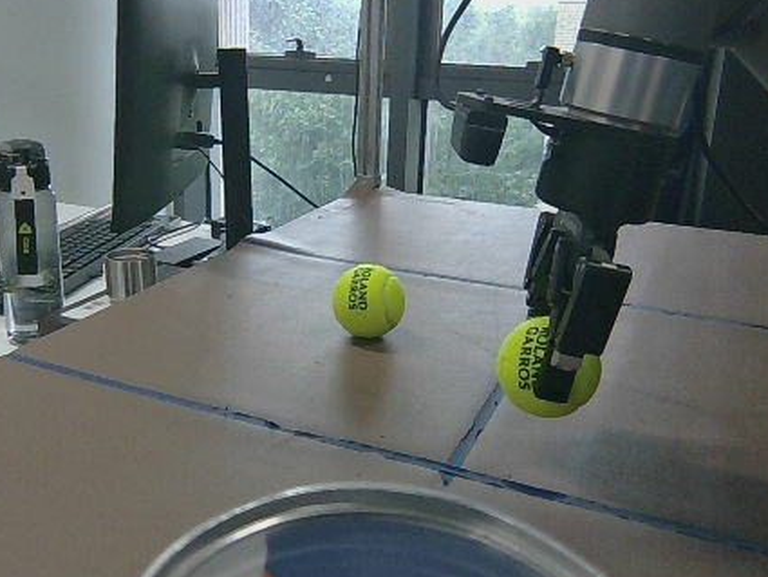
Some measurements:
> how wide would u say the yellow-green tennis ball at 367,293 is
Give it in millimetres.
67 millimetres wide.
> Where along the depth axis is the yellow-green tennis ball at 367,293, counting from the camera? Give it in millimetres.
The camera is 771 millimetres from the yellow-green tennis ball at 367,293.
